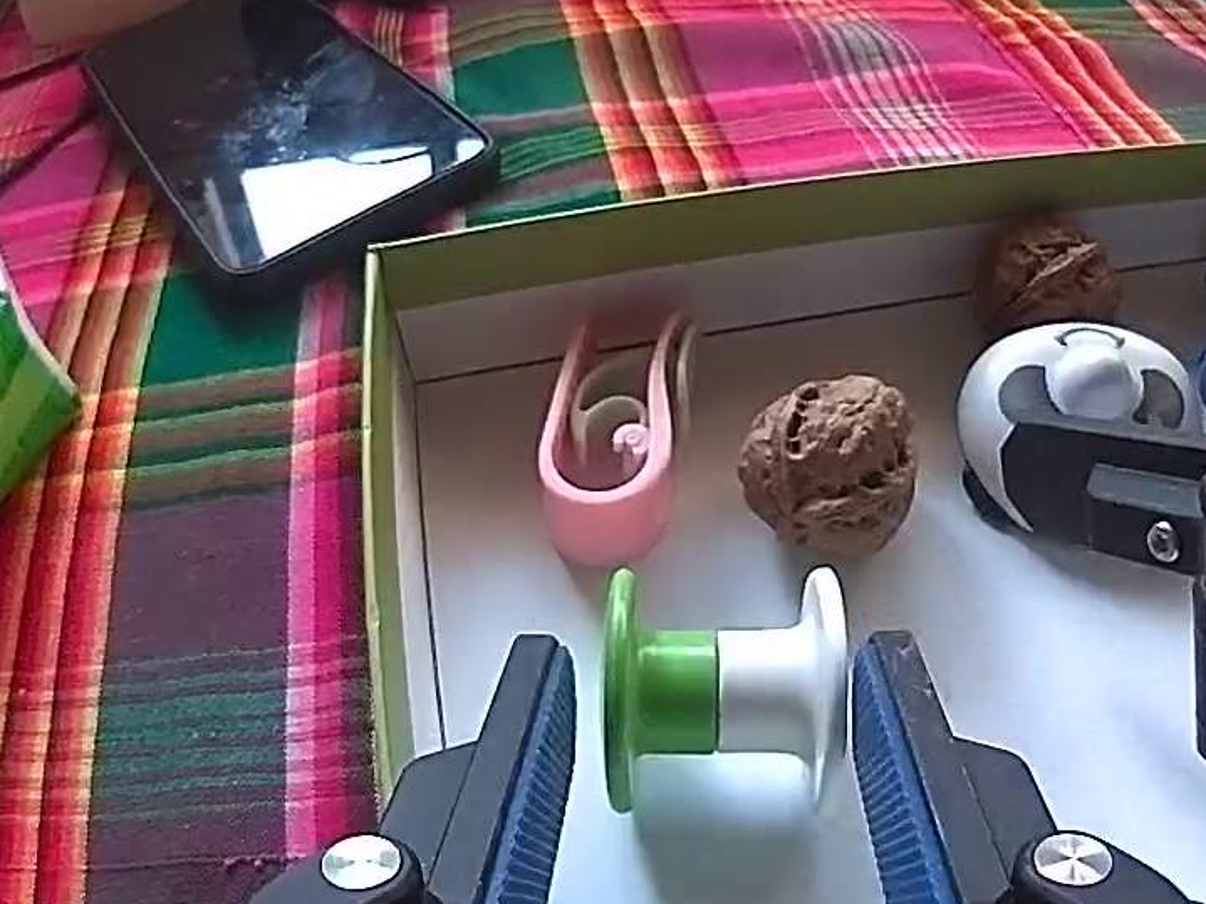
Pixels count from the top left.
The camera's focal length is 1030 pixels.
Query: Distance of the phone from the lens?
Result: about 24.4 centimeters
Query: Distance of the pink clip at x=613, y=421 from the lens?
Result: about 17.5 centimeters
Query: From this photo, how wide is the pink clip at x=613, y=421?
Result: about 2.2 centimeters
